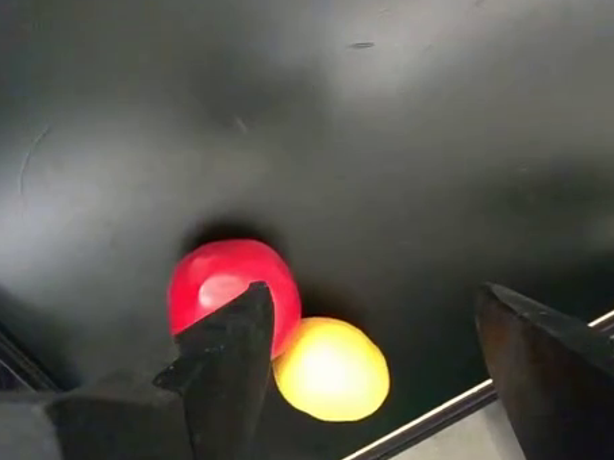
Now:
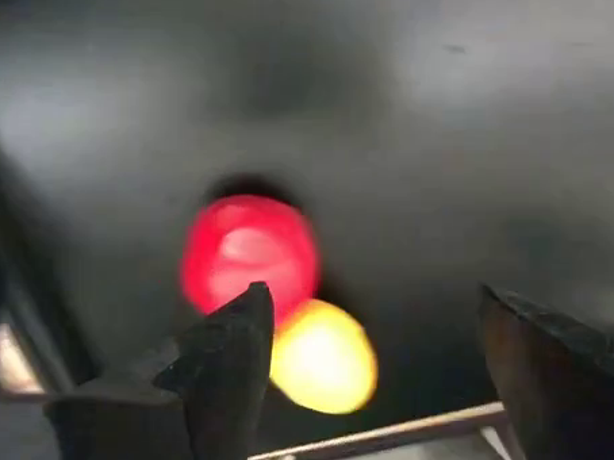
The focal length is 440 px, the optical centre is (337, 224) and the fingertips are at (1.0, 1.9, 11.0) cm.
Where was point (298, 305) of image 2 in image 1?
[291, 330]
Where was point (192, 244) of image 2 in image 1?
[173, 302]
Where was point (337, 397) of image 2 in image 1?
[354, 403]
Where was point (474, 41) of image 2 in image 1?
[371, 32]
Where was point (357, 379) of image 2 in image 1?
[371, 383]
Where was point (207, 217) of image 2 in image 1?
[181, 273]
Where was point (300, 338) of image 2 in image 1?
[303, 357]
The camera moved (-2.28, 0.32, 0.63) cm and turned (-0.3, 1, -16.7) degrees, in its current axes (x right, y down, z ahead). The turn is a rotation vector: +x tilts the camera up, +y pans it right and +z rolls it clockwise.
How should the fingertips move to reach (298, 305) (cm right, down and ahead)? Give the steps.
Match in image 1: (291, 330)
Lens distortion: small
Without the rotation = (291, 330) rotated by (0.3, -1, 16.7) degrees = (255, 309)
Disparity in x = 255 - 298 = -43 px
Pixels from centre = 255 - 337 = -82 px
Depth = (focal length · move right - pixels from centre · move ahead) / disparity = (440 · (-2.28) - (-82) · 0.63) / (-43) = (-1003.2 - (-51.66)) / (-43) = -951.54 / (-43) = 22.1 cm
Right of the camera = (x - centre x) · depth / focal length = (298 - 337) · 22.1 / 440 = -2.0 cm
Down from the camera = (y - centre y) · depth / focal length = (305 - 224) · 22.1 / 440 = 4.1 cm
Offset = (right, down, depth) - fingertips = (-2.0, 4.1, 22.1) - (1.0, 1.9, 11.0) = (-3.0, 2.2, 11.1) cm
Would the fingertips close on that exact spot? no
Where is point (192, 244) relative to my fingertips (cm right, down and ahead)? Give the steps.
Match in image 1: (173, 302)
Lens distortion: small
Without the rotation = (173, 302) rotated by (0.3, -1, 16.7) degrees = (149, 248)
Disparity in x = 149 - 192 = -43 px
Pixels from centre = 149 - 337 = -188 px
Depth = (focal length · move right - pixels from centre · move ahead) / disparity = (440 · (-2.28) - (-188) · 0.63) / (-43) = (-1003.2 - (-118.44)) / (-43) = -884.76 / (-43) = 20.6 cm
Right of the camera = (x - centre x) · depth / focal length = (192 - 337) · 20.6 / 440 = -6.8 cm
Down from the camera = (y - centre y) · depth / focal length = (244 - 224) · 20.6 / 440 = 0.9 cm
Offset = (right, down, depth) - fingertips = (-6.8, 0.9, 20.6) - (1.0, 1.9, 11.0) = (-7.8, -1.0, 9.6) cm
Would the fingertips close on that exact spot? no
